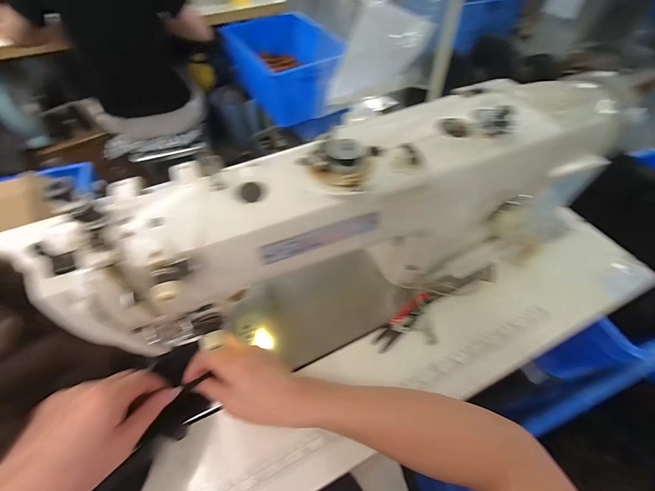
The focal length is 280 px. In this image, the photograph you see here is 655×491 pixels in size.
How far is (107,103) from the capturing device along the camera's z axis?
1.012 meters

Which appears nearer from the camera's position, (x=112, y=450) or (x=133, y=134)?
(x=112, y=450)

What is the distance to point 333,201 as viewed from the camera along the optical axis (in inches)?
8.71

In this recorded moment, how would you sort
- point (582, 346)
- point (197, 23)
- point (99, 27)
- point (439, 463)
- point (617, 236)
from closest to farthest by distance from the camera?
1. point (439, 463)
2. point (582, 346)
3. point (617, 236)
4. point (99, 27)
5. point (197, 23)

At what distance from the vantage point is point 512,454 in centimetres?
25.2

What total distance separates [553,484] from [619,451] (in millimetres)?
760

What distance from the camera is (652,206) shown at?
55.2cm

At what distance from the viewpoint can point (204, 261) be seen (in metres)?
0.202

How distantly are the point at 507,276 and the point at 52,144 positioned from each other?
1.708 meters

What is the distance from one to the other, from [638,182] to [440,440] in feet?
2.237

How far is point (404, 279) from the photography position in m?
0.400

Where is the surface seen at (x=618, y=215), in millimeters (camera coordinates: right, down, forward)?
(652, -67, 628)

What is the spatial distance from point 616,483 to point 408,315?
85.5 cm

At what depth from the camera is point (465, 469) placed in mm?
256

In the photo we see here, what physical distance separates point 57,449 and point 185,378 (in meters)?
0.113

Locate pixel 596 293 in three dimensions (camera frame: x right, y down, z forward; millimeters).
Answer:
(376, 67, 392)

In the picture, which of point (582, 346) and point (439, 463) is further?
point (582, 346)

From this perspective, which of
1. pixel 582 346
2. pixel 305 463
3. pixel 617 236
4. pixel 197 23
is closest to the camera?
pixel 305 463

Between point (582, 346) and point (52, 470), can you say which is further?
point (582, 346)

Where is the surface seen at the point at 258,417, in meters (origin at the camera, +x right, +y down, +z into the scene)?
(-0.073, 0.182, 0.296)

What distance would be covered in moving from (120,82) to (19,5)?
26.6 cm

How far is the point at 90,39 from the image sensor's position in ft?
2.967

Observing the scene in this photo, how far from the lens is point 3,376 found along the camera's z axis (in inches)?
8.46
